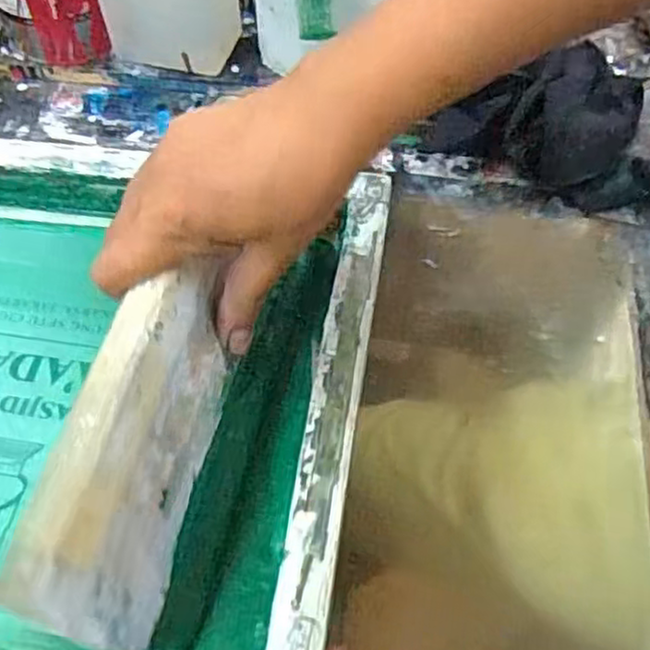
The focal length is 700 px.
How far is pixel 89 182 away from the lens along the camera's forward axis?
0.47 metres

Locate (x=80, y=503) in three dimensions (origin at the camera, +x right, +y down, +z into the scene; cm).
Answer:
(-9.5, 6.9, 27.3)

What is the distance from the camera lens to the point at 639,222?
19.26 inches

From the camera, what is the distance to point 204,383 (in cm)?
35.4

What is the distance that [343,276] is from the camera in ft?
1.37

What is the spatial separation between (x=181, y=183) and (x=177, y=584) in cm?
19.4

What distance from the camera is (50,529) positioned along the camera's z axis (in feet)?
0.86

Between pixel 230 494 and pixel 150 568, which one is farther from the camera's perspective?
pixel 230 494

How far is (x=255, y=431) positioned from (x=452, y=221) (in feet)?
0.69

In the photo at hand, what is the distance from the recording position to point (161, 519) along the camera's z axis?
0.32 m

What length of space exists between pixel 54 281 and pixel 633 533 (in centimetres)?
42.0

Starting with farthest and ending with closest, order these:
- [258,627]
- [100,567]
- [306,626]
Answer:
[258,627] → [306,626] → [100,567]

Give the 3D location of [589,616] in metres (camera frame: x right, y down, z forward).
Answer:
(0.179, 0.197, 0.513)

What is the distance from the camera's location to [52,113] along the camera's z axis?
21.67 inches

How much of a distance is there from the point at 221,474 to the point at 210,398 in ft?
0.15

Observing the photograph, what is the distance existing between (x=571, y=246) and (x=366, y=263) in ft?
0.50

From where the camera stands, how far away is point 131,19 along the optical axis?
507 millimetres

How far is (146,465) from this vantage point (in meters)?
0.32

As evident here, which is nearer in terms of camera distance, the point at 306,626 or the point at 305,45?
the point at 306,626

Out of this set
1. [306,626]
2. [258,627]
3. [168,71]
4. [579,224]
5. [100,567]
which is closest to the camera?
[100,567]

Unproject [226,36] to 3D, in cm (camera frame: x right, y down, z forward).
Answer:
(-7.7, -22.5, 52.9)

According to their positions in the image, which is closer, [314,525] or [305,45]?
[314,525]
